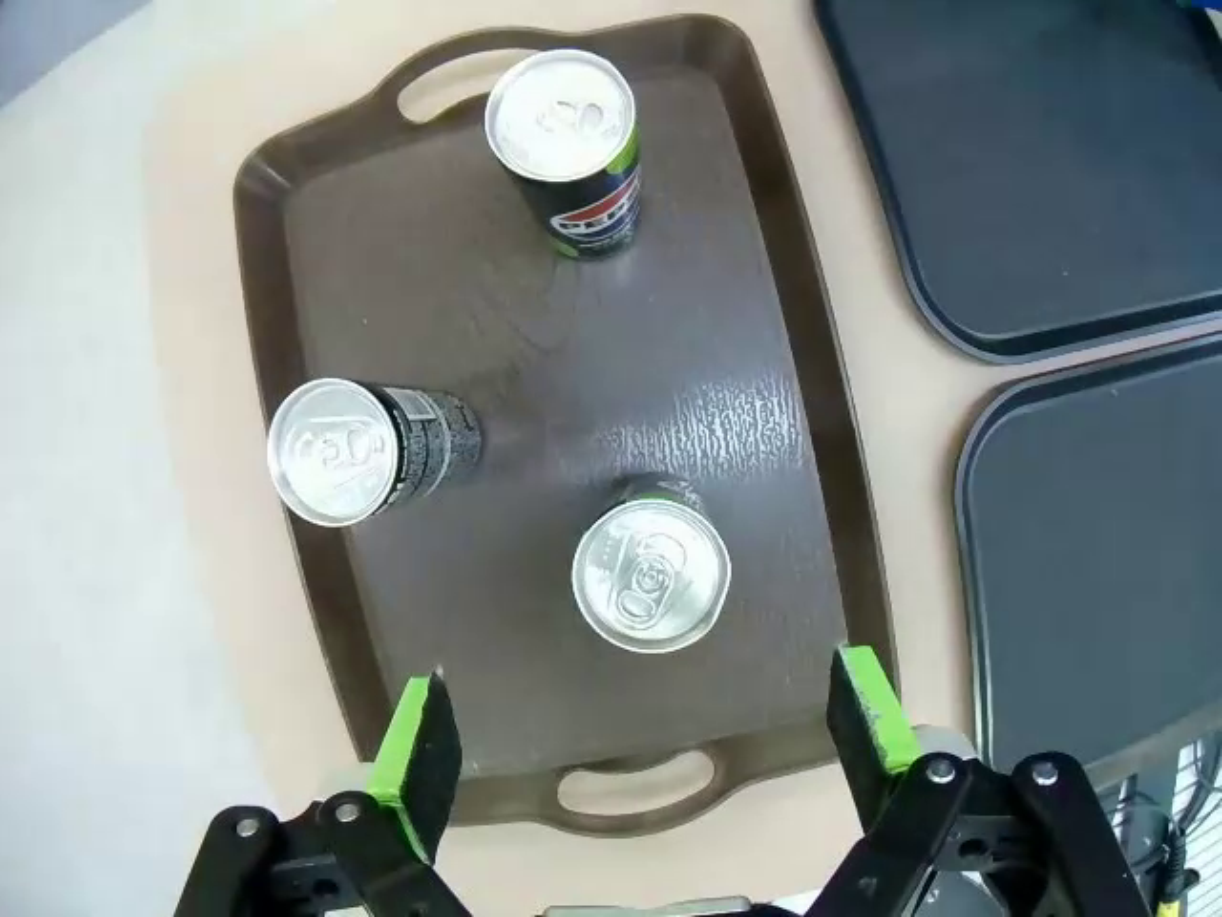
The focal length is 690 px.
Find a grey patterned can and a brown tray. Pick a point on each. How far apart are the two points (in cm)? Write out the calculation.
Grey patterned can: pixel (652, 564), depth ≈ 22.1 cm
Brown tray: pixel (680, 354), depth ≈ 33.5 cm
Difference across the image ≈ 8.9 cm
Depth difference = 33.5 − 22.1 = 11.4 cm
Distance = √(difference across the image² + depth difference²) = √(8.9² + 11.4²) = 14.5 cm
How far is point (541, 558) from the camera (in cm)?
34.8
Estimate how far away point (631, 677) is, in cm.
35.0
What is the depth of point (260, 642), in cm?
37.1
